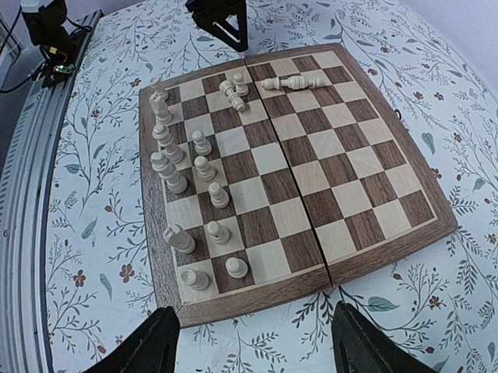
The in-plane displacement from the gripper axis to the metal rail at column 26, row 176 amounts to 33.8 cm left and 3.0 cm down.
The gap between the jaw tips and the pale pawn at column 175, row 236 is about 10.9 cm.
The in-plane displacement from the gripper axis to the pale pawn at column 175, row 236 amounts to 5.5 cm left and 2.6 cm down.
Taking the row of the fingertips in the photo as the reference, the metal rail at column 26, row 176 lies above it.
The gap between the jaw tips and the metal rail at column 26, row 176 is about 40.3 cm.
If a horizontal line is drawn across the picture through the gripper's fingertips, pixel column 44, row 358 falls below it.
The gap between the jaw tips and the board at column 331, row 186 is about 16.3 cm.
